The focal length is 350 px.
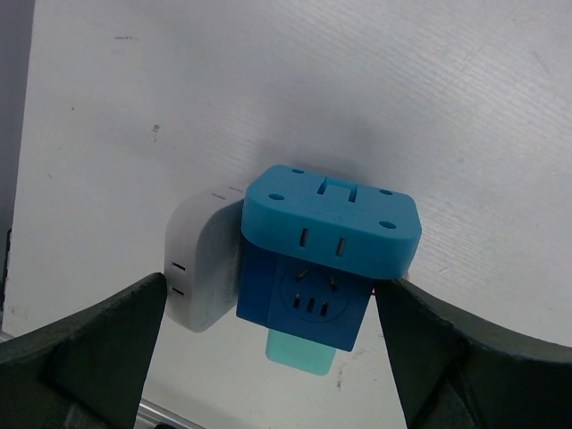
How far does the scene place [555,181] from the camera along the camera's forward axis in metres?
0.174

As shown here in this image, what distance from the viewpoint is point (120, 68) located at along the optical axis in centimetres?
18.9

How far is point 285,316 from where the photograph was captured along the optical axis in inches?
6.08

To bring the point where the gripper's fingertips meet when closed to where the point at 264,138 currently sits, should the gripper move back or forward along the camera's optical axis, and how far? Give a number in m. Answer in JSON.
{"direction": "forward", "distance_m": 0.043}

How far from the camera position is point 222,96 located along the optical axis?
18.6 centimetres

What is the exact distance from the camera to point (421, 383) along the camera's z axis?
0.327 ft

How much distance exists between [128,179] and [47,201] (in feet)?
0.220

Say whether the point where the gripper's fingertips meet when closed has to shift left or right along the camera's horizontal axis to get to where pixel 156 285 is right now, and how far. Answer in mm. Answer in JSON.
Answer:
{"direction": "left", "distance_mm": 44}

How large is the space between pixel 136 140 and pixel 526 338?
0.674ft

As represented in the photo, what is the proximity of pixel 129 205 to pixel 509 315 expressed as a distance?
0.808 ft

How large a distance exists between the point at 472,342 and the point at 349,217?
0.060 m

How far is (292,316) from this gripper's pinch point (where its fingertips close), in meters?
0.022

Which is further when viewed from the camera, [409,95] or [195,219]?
[409,95]

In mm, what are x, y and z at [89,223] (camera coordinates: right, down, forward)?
(-137, 4, 235)

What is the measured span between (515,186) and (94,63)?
0.235 meters

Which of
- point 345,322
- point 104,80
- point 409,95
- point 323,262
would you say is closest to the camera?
point 323,262

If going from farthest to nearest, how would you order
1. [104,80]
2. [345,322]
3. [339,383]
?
1. [339,383]
2. [104,80]
3. [345,322]

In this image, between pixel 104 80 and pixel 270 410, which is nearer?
pixel 104 80

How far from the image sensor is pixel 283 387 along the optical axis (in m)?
0.265

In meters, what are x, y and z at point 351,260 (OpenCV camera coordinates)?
(0.021, 0.015, 0.123)

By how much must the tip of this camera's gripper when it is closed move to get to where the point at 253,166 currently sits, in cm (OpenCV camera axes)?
(-1.4, -5.3, 5.0)

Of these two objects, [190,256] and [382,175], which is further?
[382,175]

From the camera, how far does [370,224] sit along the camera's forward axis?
12.2 centimetres

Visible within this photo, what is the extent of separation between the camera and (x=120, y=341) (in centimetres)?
10.4

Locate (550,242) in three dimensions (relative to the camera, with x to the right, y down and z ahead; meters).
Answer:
(0.141, 0.014, 0.187)

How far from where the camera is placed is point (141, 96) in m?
0.193

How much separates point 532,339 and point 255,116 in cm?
15.5
